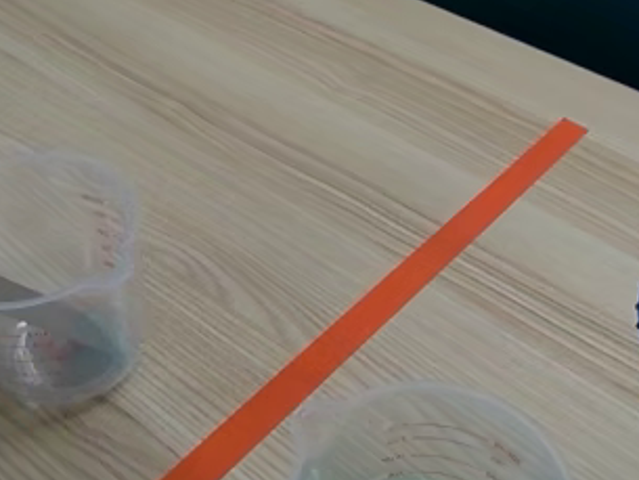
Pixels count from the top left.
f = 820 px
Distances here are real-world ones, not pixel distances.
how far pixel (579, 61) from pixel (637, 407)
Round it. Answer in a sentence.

The vector from pixel (579, 61) to pixel (637, 407) has a length of 33 cm.

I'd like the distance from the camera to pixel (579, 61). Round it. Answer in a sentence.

The scene depth at pixel (579, 61) is 62 cm.

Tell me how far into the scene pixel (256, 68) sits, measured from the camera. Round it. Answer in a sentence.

The distance between the camera and pixel (256, 68) comes out to 59 cm.

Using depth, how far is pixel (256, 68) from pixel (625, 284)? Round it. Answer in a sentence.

The distance separating pixel (256, 68) and pixel (625, 284) is roughly 30 cm.

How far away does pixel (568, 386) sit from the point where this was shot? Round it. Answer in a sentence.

Pixel (568, 386) has a depth from the camera of 39 cm.

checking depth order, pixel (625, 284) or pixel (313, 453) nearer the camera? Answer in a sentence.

Between pixel (625, 284) and pixel (313, 453), the one closer to the camera is pixel (313, 453).

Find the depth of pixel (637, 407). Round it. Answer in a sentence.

In this image, the depth of pixel (637, 407) is roughly 38 cm.

